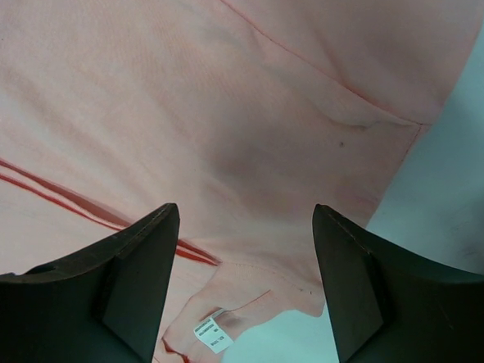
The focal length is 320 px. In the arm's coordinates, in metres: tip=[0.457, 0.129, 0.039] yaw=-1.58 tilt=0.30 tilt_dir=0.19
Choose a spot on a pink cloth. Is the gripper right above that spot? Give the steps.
Pink cloth: pixel (255, 93)
Going straight down, the gripper lands at: (248, 174)
Error right in the image ~ 0.004 m
Error up in the image ~ 0.046 m
Image right, in the arm's axes = (cos(yaw), sin(yaw)) = (cos(-1.58), sin(-1.58)) = (-0.009, -1.000)
Image up, in the arm's axes = (-sin(yaw), cos(yaw)) = (1.000, -0.009)
Move = error right * image right + error up * image up = 0.004 * (-0.009, -1.000) + 0.046 * (1.000, -0.009) = (0.046, -0.004) m
Goal = tip + move = (0.457, 0.129) + (0.046, -0.004) = (0.503, 0.125) m
Distance to move = sqrt(0.046**2 + (-0.004)**2) = 0.046 m
Lined up (within 0.02 m)? 0.046 >= 0.02, so no
